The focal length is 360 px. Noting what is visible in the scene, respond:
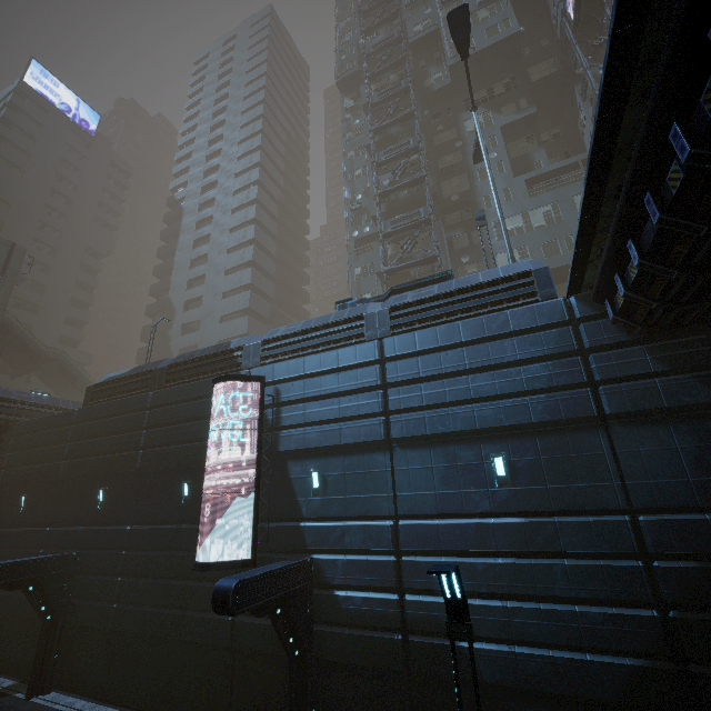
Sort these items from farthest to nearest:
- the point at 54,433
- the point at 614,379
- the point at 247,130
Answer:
the point at 247,130 → the point at 54,433 → the point at 614,379

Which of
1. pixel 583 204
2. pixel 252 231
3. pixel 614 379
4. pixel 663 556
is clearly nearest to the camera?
pixel 583 204

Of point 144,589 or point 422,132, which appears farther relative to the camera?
point 422,132

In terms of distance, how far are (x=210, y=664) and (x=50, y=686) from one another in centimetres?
804

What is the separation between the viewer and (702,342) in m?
8.87

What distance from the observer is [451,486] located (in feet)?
34.4

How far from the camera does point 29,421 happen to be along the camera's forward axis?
21.4 metres

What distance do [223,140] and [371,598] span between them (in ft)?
191

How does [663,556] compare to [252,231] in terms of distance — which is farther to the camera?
[252,231]

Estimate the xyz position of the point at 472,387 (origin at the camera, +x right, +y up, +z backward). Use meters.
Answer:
(3.60, -0.97, -10.91)

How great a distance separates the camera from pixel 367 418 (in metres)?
12.3

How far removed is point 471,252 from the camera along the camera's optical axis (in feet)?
92.9

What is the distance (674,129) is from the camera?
4867mm

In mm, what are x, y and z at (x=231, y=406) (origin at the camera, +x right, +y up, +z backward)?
(-5180, -2114, -14867)

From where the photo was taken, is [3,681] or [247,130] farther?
[247,130]

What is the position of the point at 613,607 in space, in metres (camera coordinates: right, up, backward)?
(5.90, -5.75, -8.12)

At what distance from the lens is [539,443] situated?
32.4 ft

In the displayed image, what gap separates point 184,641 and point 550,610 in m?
12.1

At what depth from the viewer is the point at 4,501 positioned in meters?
20.1

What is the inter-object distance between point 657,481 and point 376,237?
1162 inches

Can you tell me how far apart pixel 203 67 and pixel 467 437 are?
260 ft

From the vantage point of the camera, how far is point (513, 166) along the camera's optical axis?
30.9 m

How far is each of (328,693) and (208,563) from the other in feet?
16.8
